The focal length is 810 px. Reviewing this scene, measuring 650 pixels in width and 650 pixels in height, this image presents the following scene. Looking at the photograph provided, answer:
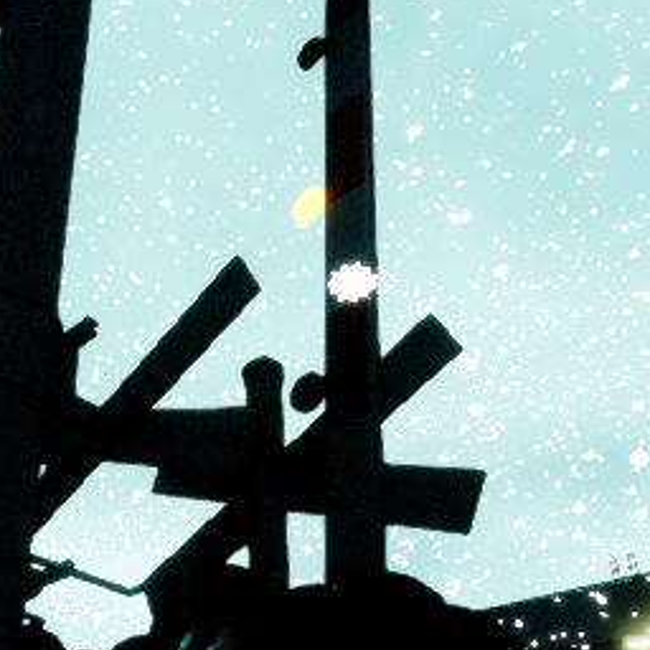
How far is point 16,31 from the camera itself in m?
4.00

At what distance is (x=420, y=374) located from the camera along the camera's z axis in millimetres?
3668

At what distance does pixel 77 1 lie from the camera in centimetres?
431

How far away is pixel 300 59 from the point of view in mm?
5217

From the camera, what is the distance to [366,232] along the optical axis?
4126 millimetres

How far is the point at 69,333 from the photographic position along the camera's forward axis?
3266mm

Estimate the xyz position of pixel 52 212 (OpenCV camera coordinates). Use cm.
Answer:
(-116, -47, 344)

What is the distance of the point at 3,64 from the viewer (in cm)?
388

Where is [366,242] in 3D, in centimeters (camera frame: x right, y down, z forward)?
(15, -34, 409)

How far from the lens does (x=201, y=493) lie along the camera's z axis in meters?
4.19

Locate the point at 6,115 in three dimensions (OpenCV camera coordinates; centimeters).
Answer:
(-141, -91, 364)

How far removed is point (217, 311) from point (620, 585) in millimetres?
33939

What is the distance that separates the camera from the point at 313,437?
3.85 m
